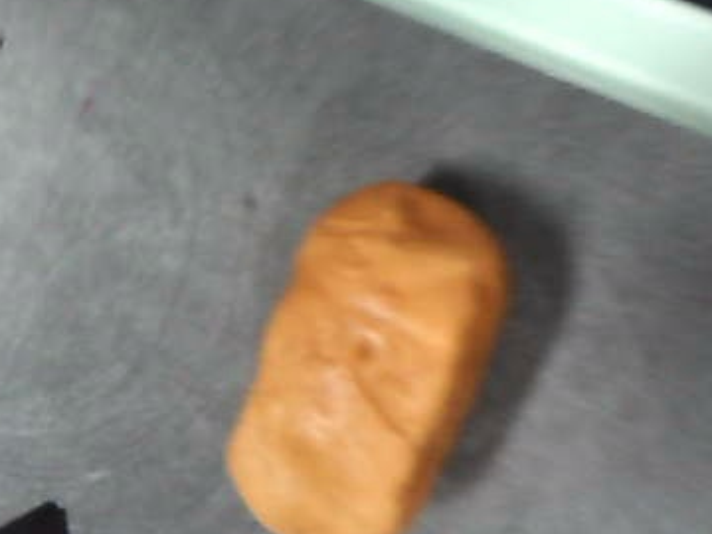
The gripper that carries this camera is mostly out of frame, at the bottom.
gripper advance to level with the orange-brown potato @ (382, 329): 8 cm
